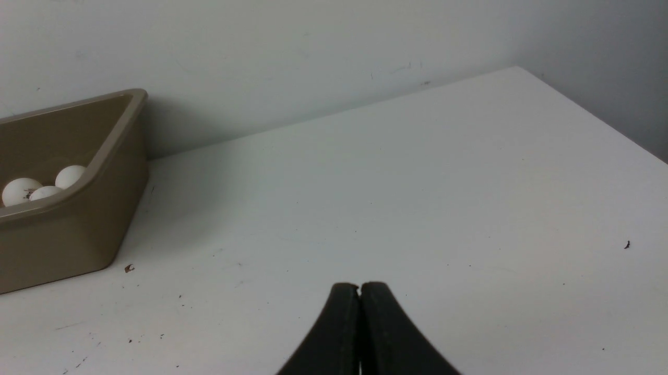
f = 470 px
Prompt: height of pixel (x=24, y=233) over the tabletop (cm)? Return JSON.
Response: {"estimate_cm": 6.6}

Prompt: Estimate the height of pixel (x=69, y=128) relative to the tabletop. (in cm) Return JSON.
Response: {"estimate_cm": 6.6}

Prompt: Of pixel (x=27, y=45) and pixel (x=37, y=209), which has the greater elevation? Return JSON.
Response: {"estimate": "pixel (x=27, y=45)"}

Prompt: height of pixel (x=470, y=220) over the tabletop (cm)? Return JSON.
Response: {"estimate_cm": 0.0}

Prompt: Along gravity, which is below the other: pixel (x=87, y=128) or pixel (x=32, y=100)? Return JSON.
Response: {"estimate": "pixel (x=87, y=128)"}

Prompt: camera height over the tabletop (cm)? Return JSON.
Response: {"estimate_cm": 24.7}

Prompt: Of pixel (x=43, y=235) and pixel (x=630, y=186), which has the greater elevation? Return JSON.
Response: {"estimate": "pixel (x=43, y=235)"}

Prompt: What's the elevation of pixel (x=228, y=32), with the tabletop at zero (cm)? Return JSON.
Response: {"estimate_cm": 11.9}

